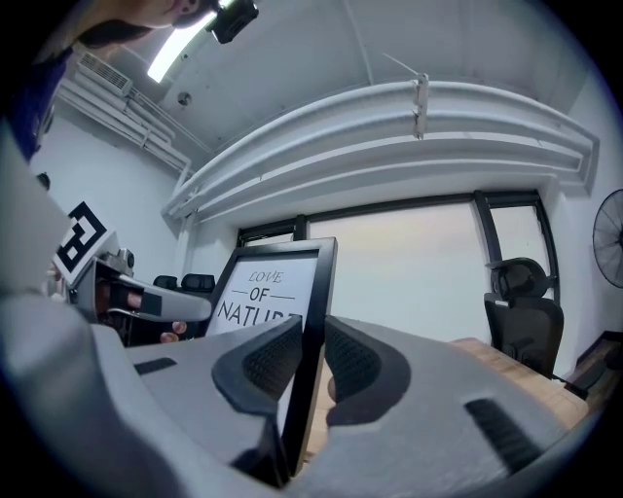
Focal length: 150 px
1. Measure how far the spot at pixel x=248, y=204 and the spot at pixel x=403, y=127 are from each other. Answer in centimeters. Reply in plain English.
The direct distance between the spot at pixel x=248, y=204 and the spot at pixel x=403, y=127 works out to 149.6 cm.
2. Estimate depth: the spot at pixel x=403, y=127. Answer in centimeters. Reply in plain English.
The estimated depth of the spot at pixel x=403, y=127 from the camera is 66.7 cm.
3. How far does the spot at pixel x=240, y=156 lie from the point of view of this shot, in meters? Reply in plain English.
The z-distance from the camera to the spot at pixel x=240, y=156 is 0.890 m.
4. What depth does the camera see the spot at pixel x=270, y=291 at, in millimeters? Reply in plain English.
Seen from the camera, the spot at pixel x=270, y=291 lies at a depth of 134 mm.
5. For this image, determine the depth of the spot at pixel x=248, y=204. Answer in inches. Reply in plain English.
The spot at pixel x=248, y=204 lies at roughly 57.3 in from the camera.
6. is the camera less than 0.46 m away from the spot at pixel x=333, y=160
Nope
